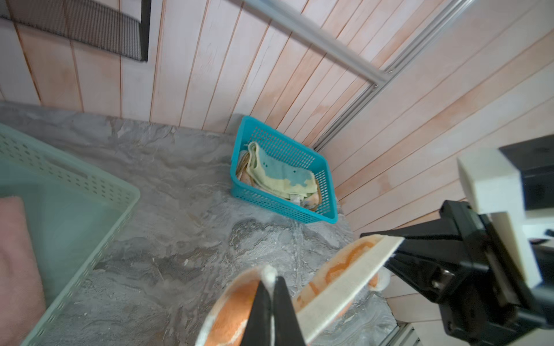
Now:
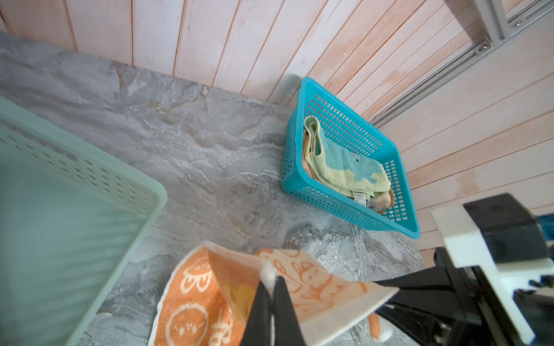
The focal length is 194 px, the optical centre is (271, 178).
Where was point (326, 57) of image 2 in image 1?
[261, 101]
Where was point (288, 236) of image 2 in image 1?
[235, 227]
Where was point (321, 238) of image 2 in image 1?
[263, 229]
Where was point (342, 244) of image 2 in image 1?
[282, 233]
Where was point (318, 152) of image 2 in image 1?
[255, 166]
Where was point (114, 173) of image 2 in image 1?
[108, 183]
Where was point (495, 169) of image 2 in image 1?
[397, 170]
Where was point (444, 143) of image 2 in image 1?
[366, 154]
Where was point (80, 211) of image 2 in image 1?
[86, 210]
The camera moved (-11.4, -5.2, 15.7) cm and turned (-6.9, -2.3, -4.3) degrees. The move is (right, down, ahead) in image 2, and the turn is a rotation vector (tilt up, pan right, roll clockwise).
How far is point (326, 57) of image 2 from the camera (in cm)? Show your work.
Same point in image 1: (261, 101)
Lens distortion: small, but non-square pixels can throw off triangulation
Depth by eye ~ 44.6 cm
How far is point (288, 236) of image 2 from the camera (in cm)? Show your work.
Same point in image 1: (235, 227)
Lens distortion: small
Corrected for the turn = (235, 227) rotated by (6.9, 2.3, 4.3) degrees = (241, 200)
Shift in x = 241 - 288 = -47 px
Pixels from centre = 241 - 271 = -30 px
Depth = (focal length * move right - pixels from centre * move ahead) / shift = (194 * (-11.4) - (-30) * 15.7) / (-47) = (-2211.6 - (-471)) / (-47) = -1740.6 / (-47) = 37.0 cm
